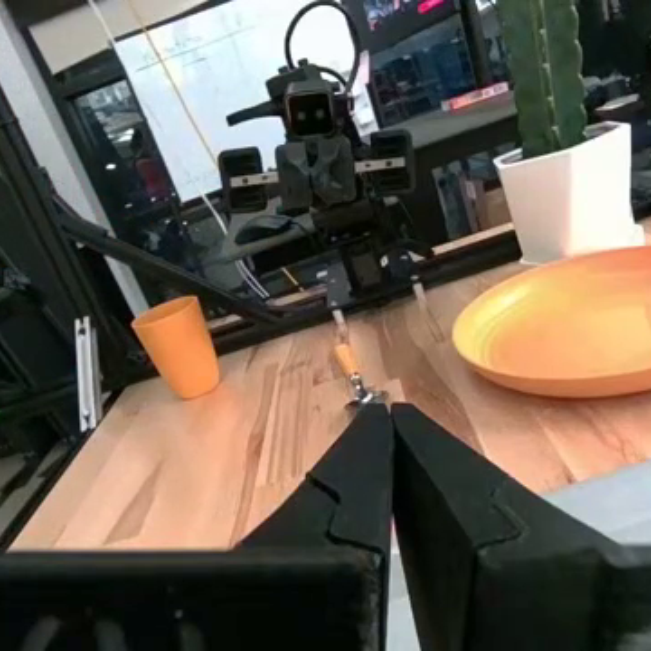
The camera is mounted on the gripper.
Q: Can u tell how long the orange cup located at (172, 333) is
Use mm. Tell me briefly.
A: Roughly 117 mm at its longest.
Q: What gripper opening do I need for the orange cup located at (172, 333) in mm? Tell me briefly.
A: Just about 69 mm.
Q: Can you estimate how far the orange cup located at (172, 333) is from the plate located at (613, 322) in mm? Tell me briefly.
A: ~448 mm
